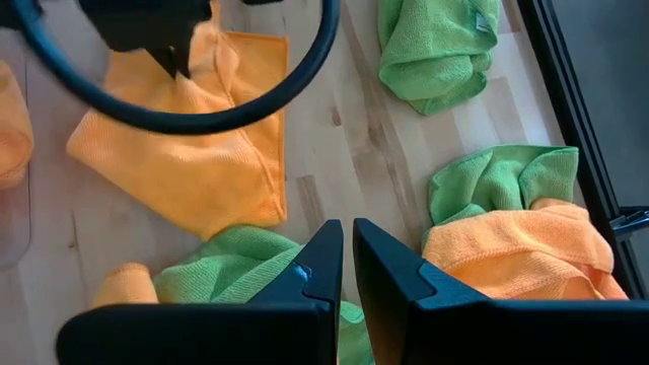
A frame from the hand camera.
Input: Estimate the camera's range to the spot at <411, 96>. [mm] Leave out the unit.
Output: 346
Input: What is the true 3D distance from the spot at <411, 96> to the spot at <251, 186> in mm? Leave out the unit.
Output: 189
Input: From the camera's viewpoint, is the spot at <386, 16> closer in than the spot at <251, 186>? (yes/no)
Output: No.
